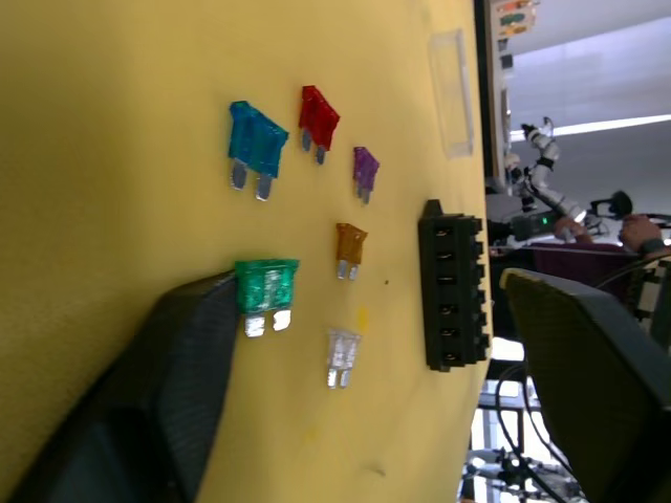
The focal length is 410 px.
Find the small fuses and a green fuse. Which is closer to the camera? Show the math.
Small fuses: pixel (349, 248), depth ≈ 15.3 cm
Green fuse: pixel (264, 286), depth ≈ 10.3 cm
Comparison: 10.3 < 15.3
Closer to the camera: green fuse
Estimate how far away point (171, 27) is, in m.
0.088
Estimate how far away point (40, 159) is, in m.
0.062
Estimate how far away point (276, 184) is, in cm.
11.8
